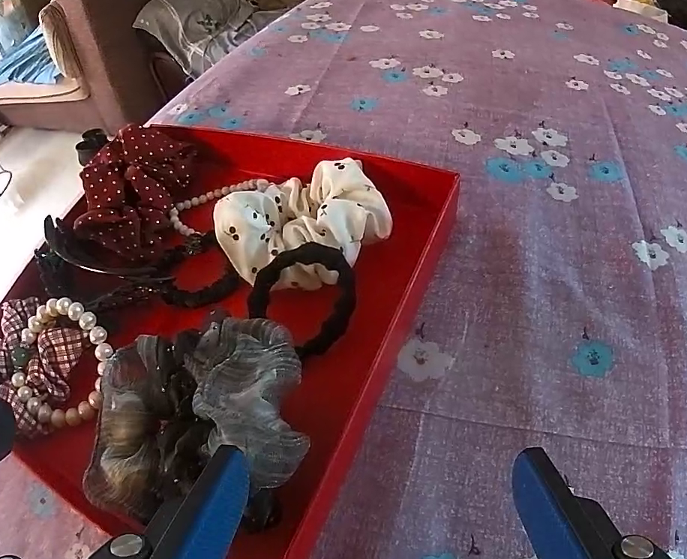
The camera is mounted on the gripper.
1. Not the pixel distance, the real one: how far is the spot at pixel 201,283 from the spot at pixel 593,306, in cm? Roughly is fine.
About 22cm, straight-line.
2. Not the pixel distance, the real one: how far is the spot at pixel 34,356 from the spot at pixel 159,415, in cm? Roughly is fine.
About 11cm, straight-line.
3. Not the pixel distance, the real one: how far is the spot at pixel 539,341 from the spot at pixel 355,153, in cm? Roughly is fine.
About 15cm, straight-line.
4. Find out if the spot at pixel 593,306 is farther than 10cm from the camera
Yes.
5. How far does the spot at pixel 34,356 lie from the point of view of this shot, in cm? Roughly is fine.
Around 22cm.
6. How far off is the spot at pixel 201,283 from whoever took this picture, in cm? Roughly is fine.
Approximately 26cm.
